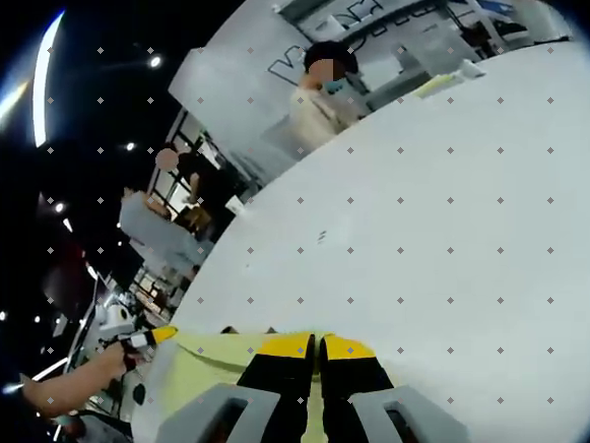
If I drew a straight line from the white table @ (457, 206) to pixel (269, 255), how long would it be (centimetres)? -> 34.9
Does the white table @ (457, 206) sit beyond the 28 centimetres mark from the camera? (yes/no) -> no
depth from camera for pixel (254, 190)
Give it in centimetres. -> 259.4
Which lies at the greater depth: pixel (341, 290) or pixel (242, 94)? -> pixel (242, 94)
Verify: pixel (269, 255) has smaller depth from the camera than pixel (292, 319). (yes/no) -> no
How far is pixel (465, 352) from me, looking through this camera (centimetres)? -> 8.7
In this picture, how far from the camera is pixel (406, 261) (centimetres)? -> 18.5
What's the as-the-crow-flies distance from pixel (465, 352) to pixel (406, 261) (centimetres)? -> 11.0
